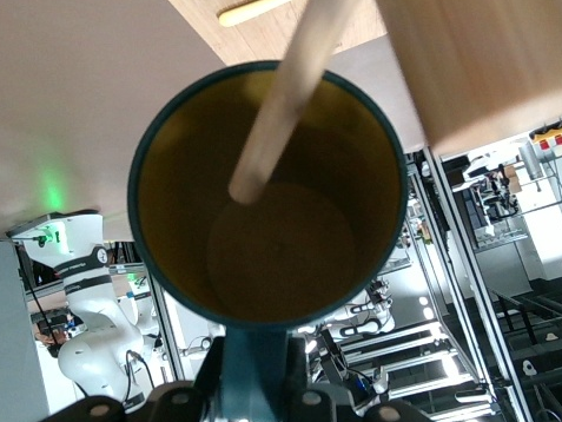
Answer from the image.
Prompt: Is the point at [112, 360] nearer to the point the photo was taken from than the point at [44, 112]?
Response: No.

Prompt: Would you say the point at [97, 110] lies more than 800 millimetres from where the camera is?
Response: No.

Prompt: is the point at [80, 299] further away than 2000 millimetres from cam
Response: No.

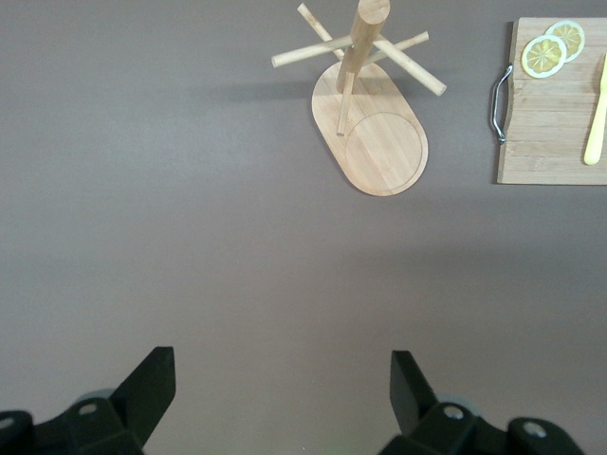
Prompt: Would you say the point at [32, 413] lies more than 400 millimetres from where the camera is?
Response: Yes.

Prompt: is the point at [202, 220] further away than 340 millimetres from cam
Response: Yes.

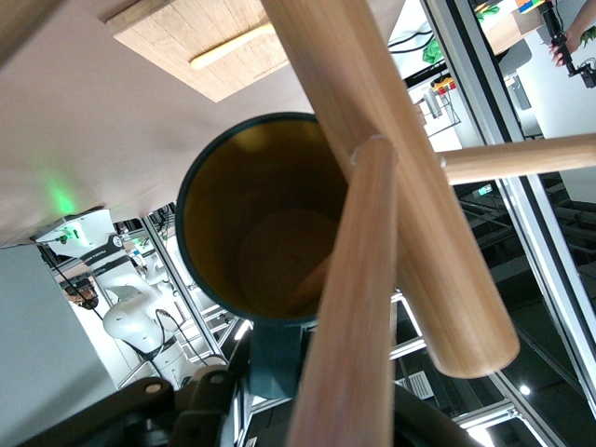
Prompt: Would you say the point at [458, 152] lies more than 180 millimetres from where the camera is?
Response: No.

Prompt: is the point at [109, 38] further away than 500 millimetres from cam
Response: No.

